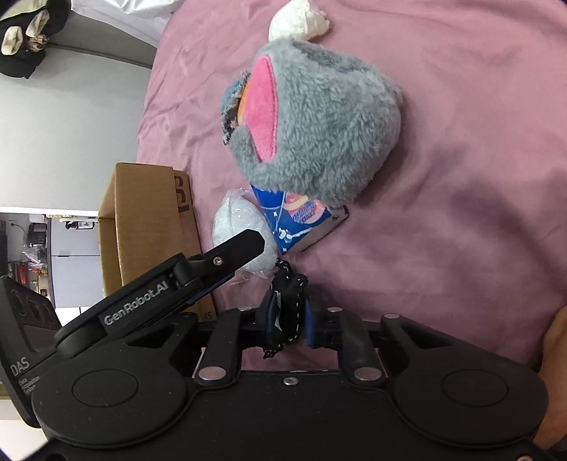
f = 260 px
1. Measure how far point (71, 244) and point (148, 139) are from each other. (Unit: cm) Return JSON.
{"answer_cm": 220.7}
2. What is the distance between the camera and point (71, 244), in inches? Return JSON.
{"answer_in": 70.3}
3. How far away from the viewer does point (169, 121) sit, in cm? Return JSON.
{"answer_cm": 34.2}
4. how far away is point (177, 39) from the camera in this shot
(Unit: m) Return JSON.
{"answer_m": 0.380}
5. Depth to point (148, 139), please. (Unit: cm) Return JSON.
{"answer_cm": 41.5}
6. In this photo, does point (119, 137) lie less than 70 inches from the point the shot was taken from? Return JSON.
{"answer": true}
